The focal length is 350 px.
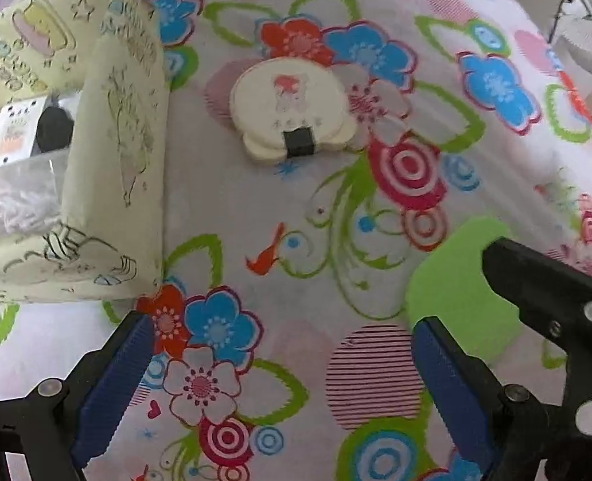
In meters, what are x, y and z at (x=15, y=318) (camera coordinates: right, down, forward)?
(-0.176, 0.053, 0.168)

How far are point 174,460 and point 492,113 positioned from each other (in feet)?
1.019

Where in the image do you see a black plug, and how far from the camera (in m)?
[54,125], 0.171 m

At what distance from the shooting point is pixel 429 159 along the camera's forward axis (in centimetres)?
21.1

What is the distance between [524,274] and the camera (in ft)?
0.272

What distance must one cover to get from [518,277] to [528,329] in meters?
0.138

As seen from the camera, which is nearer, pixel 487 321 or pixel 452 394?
pixel 452 394

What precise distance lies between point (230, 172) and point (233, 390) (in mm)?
122

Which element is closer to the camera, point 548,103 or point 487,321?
point 487,321

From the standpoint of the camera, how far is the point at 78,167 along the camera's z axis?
0.309ft

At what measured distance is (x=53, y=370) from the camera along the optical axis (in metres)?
0.162

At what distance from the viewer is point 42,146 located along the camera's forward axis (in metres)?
0.174

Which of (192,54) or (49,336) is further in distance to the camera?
(192,54)

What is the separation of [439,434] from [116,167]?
0.207 m

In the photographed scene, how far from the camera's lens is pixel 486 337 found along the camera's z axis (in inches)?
6.94

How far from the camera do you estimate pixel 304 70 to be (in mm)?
215

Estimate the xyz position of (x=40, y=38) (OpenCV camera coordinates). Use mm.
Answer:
(-153, -119, 143)

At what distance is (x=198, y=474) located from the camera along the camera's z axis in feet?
0.505
